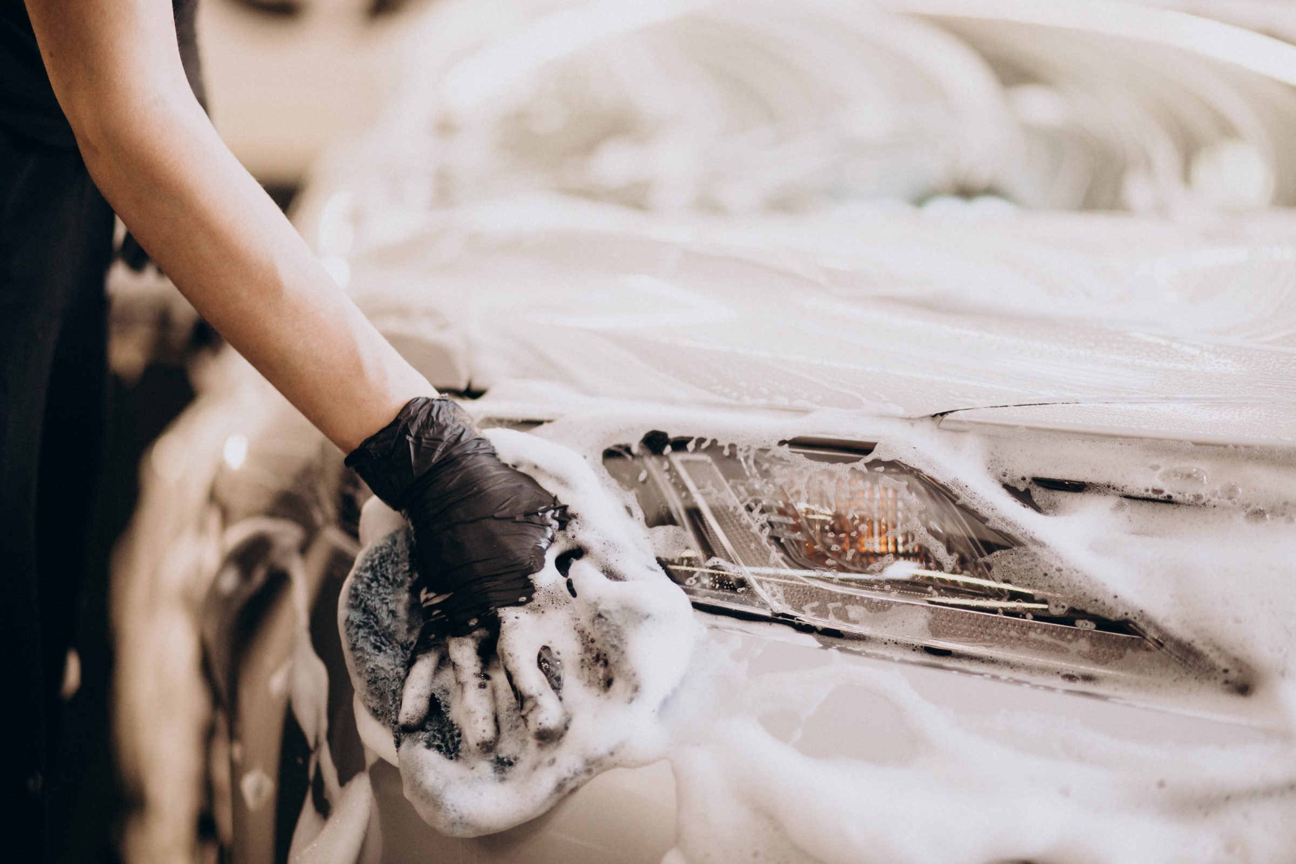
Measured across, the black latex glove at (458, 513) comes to 0.082 m.
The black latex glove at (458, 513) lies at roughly 0.531 m from the camera.
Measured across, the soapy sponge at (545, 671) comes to 0.186 m.
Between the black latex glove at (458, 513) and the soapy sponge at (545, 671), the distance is 0.115 m.
